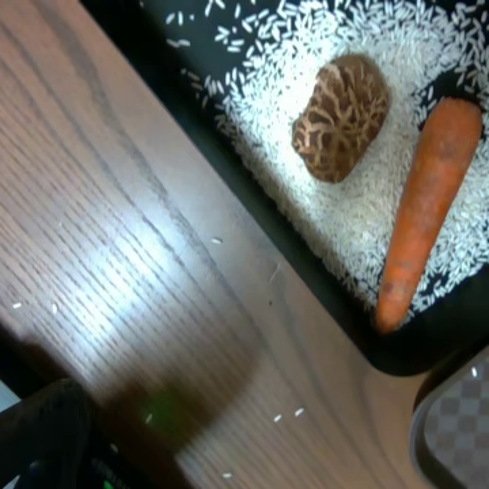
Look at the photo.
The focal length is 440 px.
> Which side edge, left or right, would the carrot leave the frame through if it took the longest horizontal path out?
Left.
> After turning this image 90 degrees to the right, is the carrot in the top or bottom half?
Bottom.
